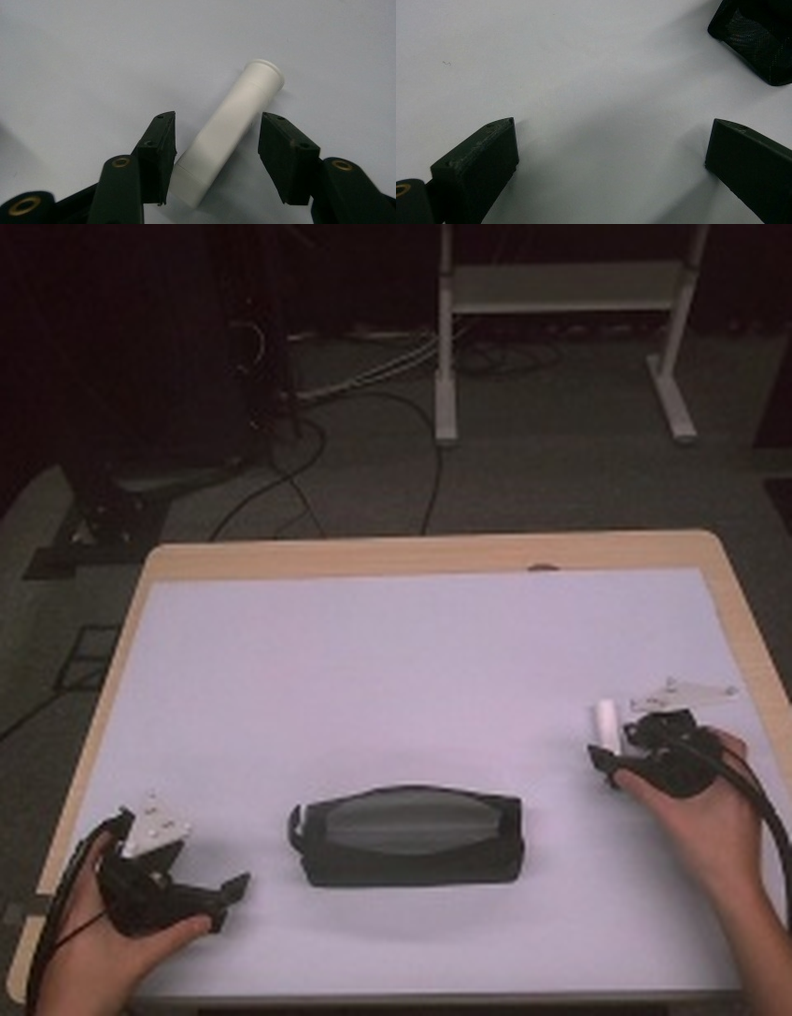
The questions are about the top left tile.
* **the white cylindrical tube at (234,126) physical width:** 0.7 inches
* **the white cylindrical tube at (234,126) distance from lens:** 4.1 inches
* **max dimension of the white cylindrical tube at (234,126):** 3.5 inches
